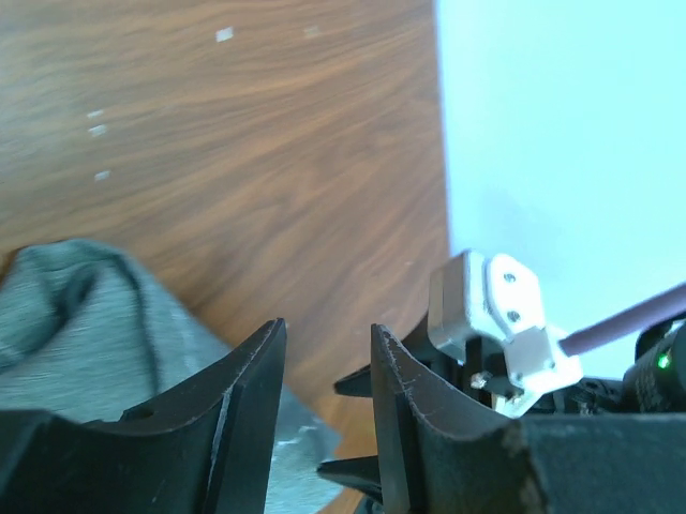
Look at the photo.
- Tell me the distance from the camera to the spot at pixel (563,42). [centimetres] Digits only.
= 48.9
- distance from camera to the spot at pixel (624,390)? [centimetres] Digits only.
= 19.1
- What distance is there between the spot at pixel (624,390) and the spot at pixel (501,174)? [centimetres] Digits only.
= 46.2
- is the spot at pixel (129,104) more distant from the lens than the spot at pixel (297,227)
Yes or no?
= no
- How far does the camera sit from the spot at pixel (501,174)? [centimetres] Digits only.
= 60.4
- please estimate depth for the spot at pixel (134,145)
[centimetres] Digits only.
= 19.7
